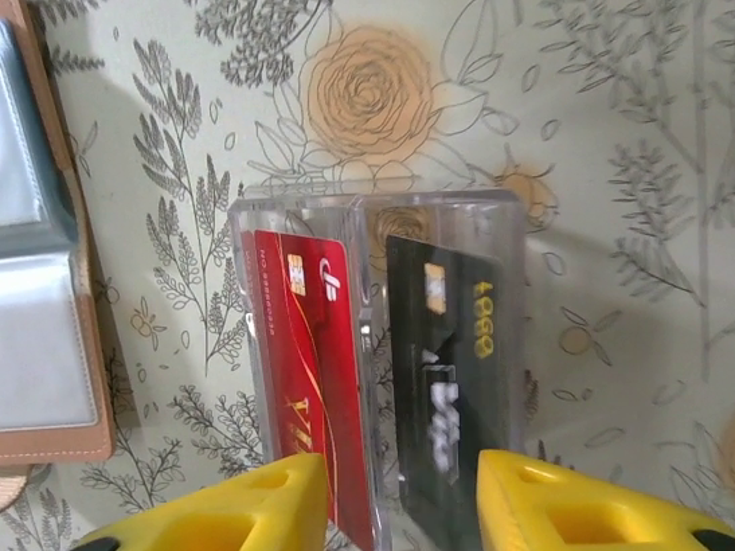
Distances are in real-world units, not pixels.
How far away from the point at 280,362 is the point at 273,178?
0.058 m

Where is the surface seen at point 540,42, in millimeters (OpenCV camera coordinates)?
(49, -66, 146)

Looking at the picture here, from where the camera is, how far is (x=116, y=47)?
170 mm

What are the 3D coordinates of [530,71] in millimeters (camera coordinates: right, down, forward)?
(47, -58, 148)

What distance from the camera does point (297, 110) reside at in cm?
16.3

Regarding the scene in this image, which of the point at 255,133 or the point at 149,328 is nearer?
the point at 255,133

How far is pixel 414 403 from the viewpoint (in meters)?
0.141

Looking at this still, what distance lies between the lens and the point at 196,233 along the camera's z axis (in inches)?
7.04

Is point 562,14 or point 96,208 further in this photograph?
point 96,208

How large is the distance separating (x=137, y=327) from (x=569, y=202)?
5.99 inches

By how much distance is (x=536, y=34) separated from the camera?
0.145 metres

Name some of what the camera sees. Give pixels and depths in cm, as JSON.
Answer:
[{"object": "red credit card", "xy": [305, 358], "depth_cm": 14.9}, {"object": "black credit card", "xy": [453, 371], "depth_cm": 12.1}]

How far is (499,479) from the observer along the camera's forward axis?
7.6cm

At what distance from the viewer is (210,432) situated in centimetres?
19.5

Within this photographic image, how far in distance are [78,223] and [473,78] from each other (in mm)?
139

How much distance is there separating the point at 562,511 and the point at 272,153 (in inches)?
5.28

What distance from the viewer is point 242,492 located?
76 mm
